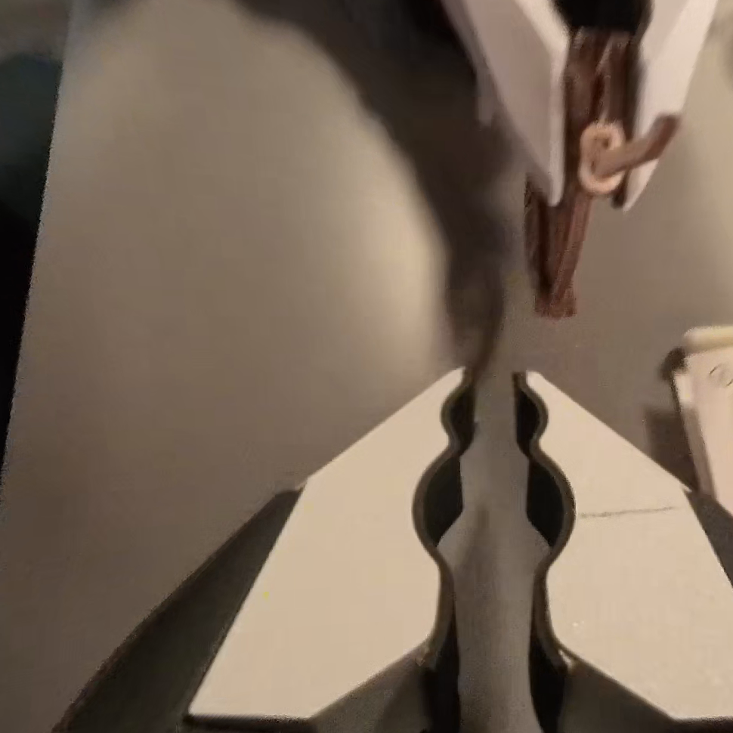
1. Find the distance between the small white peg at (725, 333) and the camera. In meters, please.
0.164
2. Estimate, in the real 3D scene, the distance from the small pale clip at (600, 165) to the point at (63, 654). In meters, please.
0.173
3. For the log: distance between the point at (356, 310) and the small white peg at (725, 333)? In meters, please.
0.116
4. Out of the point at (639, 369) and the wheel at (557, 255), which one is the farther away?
point at (639, 369)
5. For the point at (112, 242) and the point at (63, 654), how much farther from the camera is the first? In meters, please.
0.076
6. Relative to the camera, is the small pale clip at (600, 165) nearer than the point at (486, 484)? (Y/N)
Y.
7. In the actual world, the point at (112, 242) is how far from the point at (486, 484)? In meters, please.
0.160
